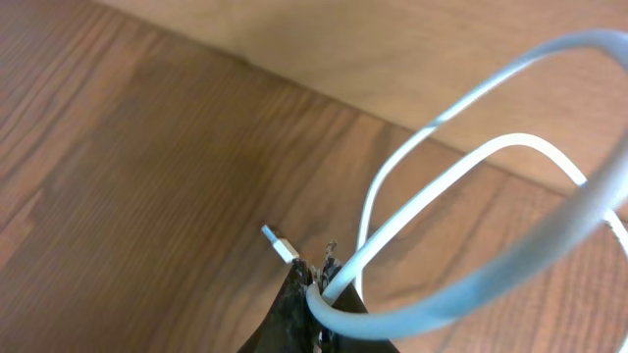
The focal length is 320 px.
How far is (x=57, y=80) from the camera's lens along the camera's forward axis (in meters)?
0.260

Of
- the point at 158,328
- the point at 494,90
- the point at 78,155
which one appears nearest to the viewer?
the point at 494,90

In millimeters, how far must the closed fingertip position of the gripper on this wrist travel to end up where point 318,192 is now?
118

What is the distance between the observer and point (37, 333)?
19.4 centimetres

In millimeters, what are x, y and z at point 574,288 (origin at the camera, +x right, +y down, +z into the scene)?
(151, 65, 180)

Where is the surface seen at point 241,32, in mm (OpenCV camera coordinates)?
(-49, -100, 223)

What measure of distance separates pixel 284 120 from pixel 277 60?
4.4 cm

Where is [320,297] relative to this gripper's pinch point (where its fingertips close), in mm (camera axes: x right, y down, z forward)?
(2, -5, -19)

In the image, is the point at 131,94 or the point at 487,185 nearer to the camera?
the point at 487,185

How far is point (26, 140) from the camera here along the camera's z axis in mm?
242

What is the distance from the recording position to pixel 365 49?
174 millimetres

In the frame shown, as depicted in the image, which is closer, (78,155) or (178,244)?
(178,244)

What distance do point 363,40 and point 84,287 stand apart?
22.7 centimetres

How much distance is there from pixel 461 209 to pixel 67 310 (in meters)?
0.256

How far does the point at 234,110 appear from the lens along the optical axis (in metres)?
0.236

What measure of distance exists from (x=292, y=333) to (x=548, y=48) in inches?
5.22

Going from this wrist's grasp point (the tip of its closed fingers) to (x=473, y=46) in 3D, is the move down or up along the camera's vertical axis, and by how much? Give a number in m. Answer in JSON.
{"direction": "up", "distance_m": 0.091}

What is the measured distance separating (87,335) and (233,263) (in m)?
0.097

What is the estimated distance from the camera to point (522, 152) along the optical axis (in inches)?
7.45

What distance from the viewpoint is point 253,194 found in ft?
0.700

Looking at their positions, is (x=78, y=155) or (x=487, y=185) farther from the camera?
(x=78, y=155)

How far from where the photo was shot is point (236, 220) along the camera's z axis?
0.209 m

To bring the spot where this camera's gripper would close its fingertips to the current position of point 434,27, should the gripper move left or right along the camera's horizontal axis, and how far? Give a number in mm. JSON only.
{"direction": "right", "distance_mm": 54}

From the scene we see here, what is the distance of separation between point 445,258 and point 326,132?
11.2cm

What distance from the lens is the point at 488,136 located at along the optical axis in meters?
0.185

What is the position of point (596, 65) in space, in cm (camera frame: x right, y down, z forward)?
(10.8, -4.2, 12.0)

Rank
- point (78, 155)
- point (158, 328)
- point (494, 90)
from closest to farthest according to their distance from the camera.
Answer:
point (494, 90)
point (158, 328)
point (78, 155)
